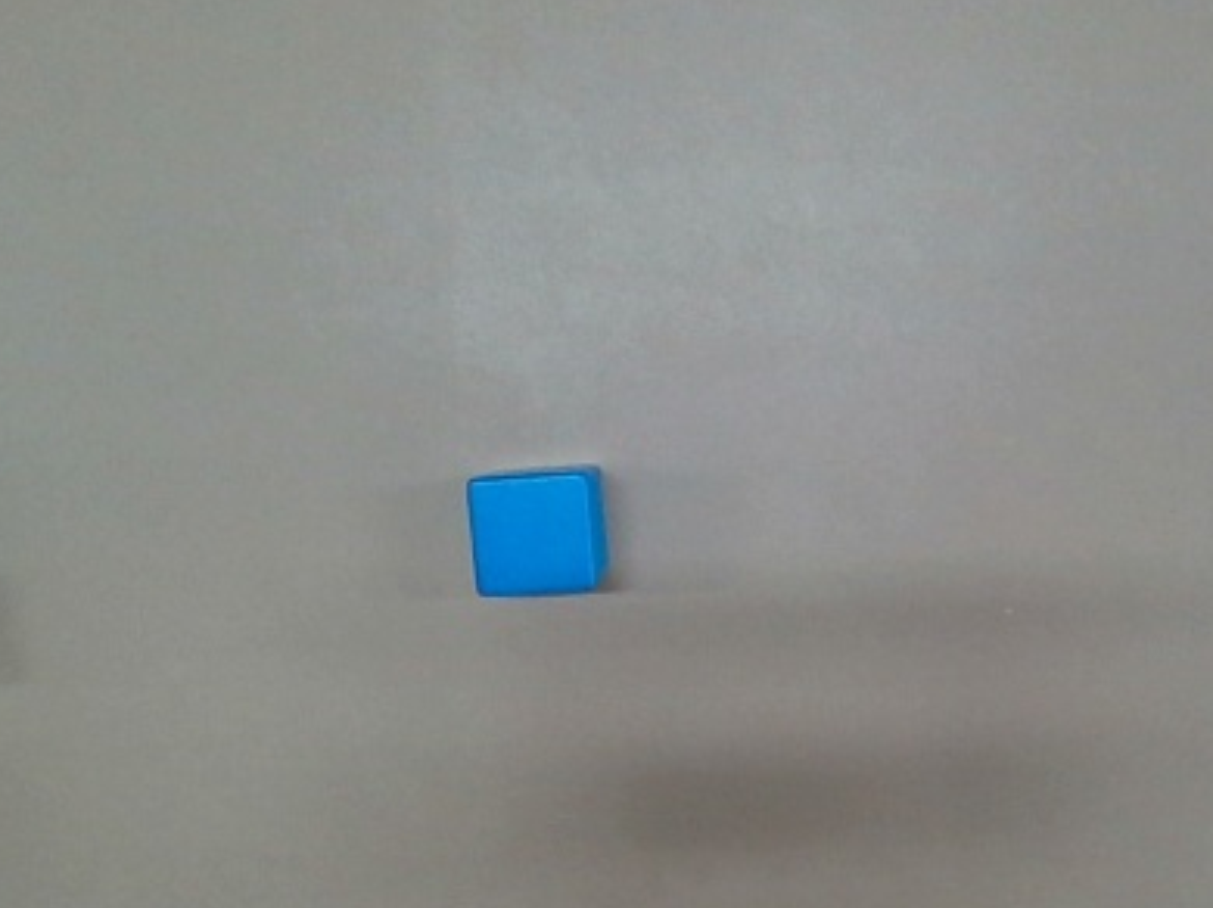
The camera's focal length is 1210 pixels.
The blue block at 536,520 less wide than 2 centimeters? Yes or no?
No
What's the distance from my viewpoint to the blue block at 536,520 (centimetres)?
49.5
